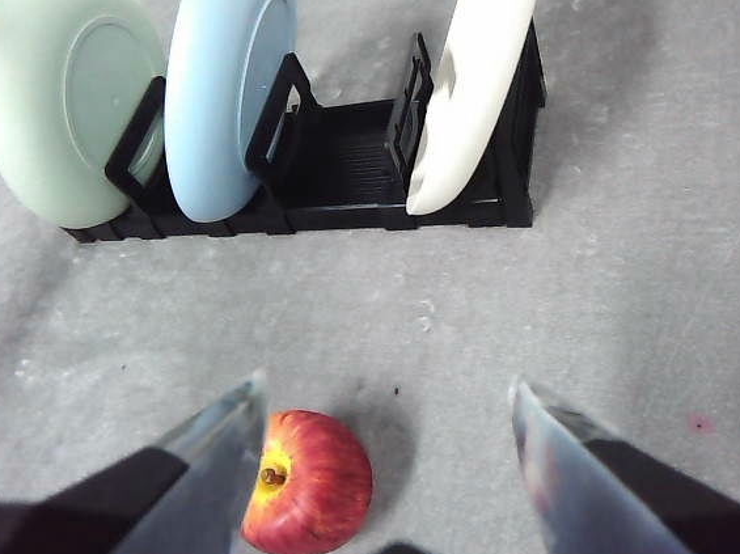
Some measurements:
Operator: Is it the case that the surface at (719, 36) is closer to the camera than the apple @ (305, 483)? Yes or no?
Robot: No
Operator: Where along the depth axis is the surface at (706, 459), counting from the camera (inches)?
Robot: It's roughly 10.7in from the lens.
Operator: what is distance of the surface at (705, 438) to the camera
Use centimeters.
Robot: It's about 27.6cm away.
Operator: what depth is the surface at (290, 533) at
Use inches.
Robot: 10.6in.
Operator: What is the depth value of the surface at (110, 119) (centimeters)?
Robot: I'd say 44.7cm.
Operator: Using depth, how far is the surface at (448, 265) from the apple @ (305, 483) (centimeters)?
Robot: Close to 17.0cm.
